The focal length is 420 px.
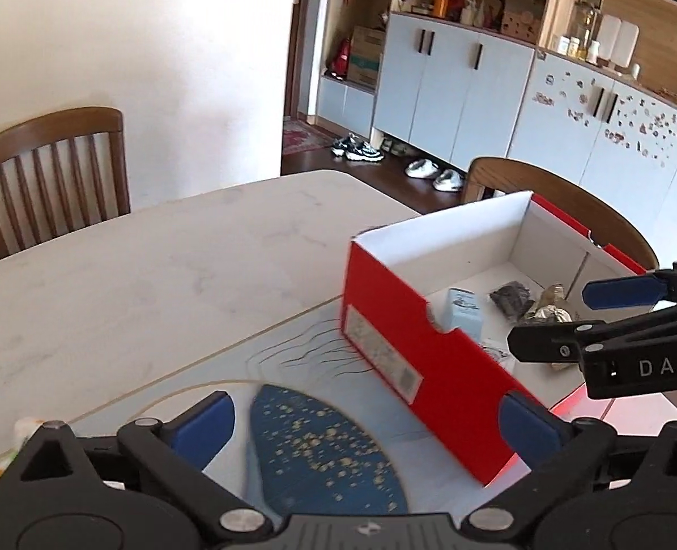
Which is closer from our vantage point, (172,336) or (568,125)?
(172,336)

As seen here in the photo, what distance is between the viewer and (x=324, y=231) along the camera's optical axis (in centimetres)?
55.0

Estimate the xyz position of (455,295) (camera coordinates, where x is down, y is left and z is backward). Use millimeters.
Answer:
(20, -117, -412)

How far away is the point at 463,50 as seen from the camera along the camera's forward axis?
193.5 cm

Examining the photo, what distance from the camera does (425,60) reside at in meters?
2.138

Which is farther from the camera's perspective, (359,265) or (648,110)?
(648,110)

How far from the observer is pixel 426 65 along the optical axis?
2153mm

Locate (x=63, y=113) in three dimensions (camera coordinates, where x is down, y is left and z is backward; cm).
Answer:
(-40.6, 68.7, -83.3)

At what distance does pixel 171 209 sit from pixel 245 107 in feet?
2.642

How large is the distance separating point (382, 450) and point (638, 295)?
0.219m

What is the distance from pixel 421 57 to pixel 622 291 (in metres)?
2.328

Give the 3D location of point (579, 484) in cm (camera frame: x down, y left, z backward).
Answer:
(3.9, -4.5, -6.3)

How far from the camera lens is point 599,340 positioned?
141mm

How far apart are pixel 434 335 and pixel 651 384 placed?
18.5cm

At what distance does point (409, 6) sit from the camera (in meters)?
2.210

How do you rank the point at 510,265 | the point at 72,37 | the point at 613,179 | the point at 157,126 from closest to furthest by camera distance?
1. the point at 510,265
2. the point at 72,37
3. the point at 157,126
4. the point at 613,179

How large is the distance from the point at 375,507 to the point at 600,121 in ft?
6.128

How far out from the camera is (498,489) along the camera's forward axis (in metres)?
0.284

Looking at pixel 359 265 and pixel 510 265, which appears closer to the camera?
pixel 359 265

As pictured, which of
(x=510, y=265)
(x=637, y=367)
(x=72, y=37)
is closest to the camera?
(x=637, y=367)

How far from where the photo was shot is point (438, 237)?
0.415 metres

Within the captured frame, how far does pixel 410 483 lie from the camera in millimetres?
288

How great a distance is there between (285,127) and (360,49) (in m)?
0.807
